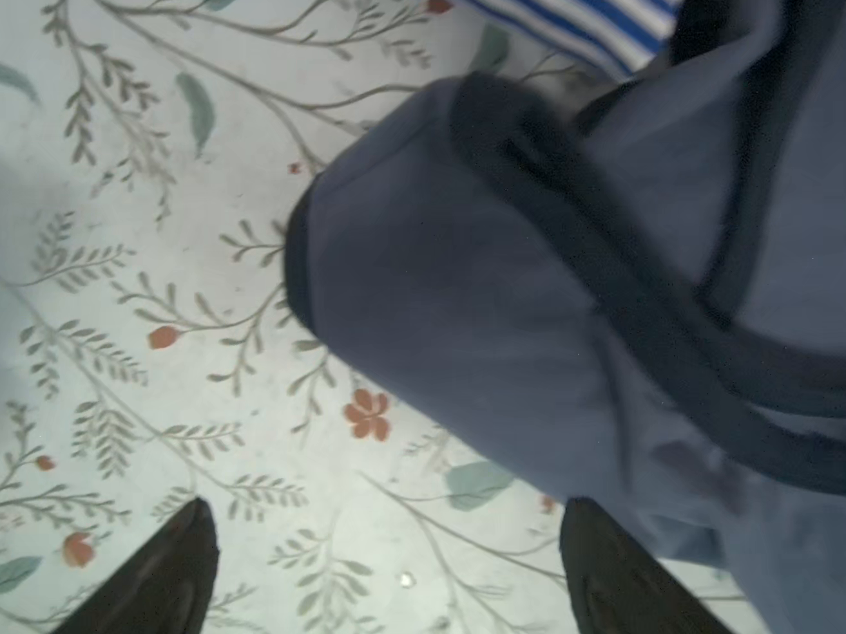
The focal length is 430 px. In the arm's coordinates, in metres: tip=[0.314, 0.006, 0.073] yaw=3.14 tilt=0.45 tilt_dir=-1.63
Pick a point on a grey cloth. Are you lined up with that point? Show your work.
Grey cloth: at (802, 424)
Going straight down, the gripper lands at: (389, 422)
Error right in the picture: about 0.154 m
Error up in the picture: about -0.002 m
Picture right, in the arm's axes = (cos(yaw), sin(yaw)) = (cos(3.14), sin(3.14)) = (-1.000, 0.002)
Picture up, in the arm's axes = (-sin(yaw), cos(yaw)) = (-0.002, -1.000)
Move = error right * picture right + error up * picture up = 0.154 * (-1.000, 0.002) + (-0.002) * (-0.002, -1.000) = (-0.154, 0.002) m
New position = tip + move = (0.314, 0.006) + (-0.154, 0.002) = (0.160, 0.008) m
Distance to move = sqrt((-0.154)^2 + 0.002^2) = 0.154 m
Lined up (within 0.02 m)? 0.154 >= 0.02, so no
